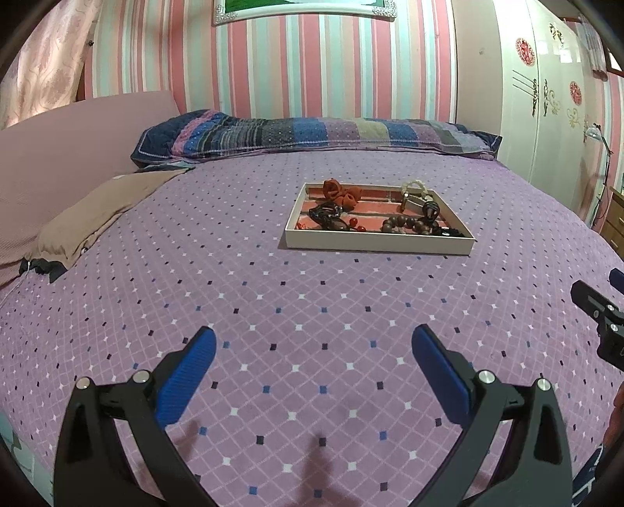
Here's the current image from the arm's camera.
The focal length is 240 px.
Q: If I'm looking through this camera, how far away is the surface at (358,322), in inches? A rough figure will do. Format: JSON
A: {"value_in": 10}
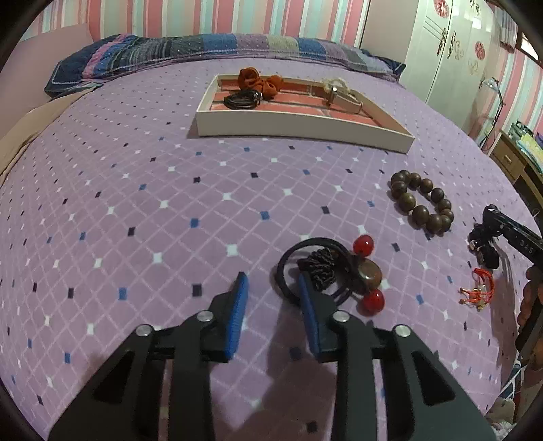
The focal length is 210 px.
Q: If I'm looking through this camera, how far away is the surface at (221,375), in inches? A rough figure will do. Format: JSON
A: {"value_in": 3}
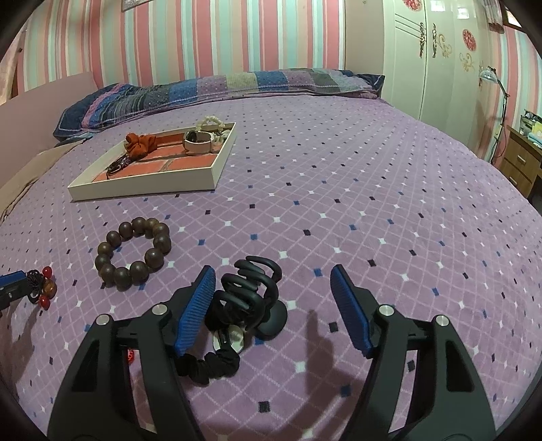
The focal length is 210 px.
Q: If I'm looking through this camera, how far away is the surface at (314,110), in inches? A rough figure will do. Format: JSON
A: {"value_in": 26}
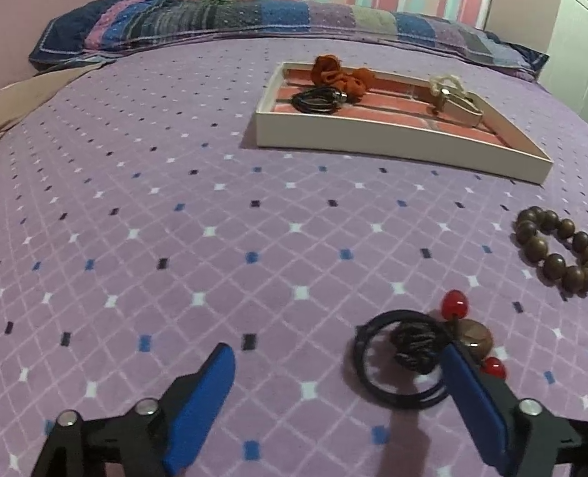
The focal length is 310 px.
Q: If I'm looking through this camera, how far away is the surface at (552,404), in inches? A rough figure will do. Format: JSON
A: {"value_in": 4}
